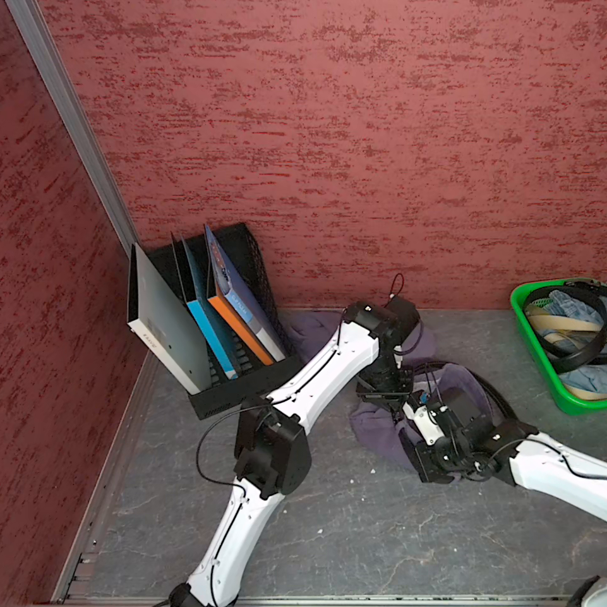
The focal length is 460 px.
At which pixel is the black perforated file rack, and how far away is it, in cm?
(234, 331), 91.4 cm
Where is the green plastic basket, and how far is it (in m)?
(591, 349), 0.977 m
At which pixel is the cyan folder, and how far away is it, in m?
(196, 295), 0.831 m
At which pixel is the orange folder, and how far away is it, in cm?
(232, 322), 89.4 cm
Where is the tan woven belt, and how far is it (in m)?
(540, 316), 1.143 m
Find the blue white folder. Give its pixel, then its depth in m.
(247, 294), 1.127 m
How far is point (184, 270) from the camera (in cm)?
87.2
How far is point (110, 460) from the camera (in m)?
1.007
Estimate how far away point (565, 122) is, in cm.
87.7
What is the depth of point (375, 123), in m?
0.876
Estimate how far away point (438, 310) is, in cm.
124.3
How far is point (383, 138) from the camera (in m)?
0.899
